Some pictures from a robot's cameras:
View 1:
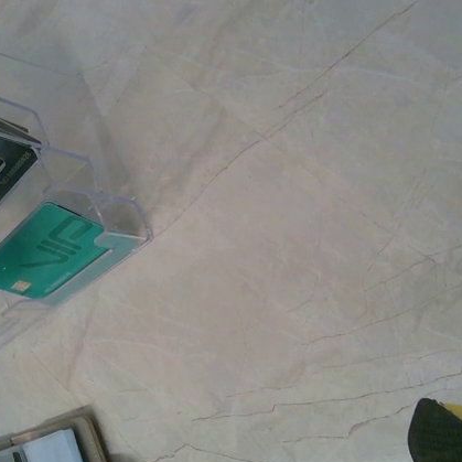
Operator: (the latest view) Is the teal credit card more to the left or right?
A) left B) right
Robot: A)
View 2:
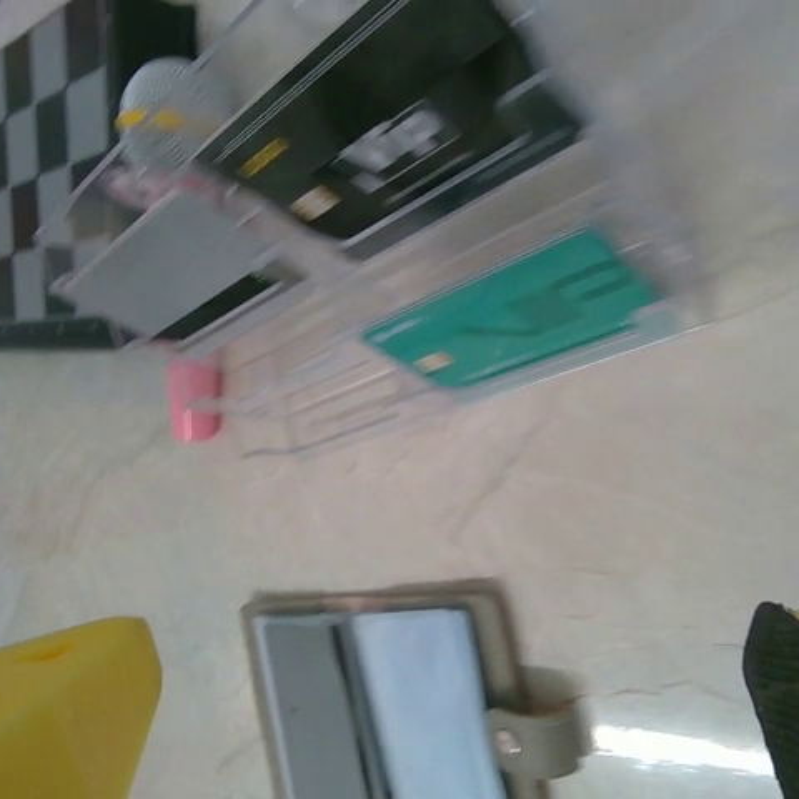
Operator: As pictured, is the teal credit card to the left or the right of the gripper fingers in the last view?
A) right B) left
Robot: A)
